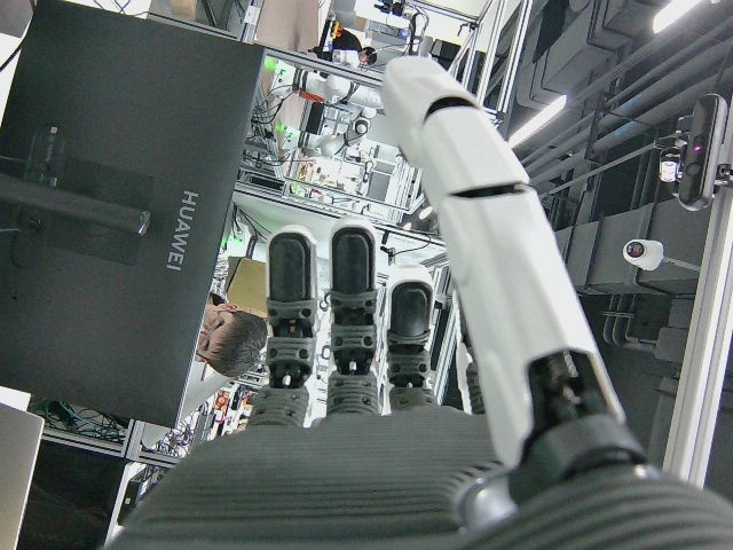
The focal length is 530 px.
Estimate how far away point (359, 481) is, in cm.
9.7
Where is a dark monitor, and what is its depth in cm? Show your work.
Location: (133, 105)
Edge pixels: (59, 399), (149, 22)
Size in pixels = √((149 − 59)² + (399 − 22)²) = 388 px
True size ≈ 51.1 cm
Distance from the camera = focal length × true size / size in pixels = 530 × 51.1 / 388 = 69.8 cm
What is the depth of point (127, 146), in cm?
69.4
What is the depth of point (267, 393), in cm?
18.4
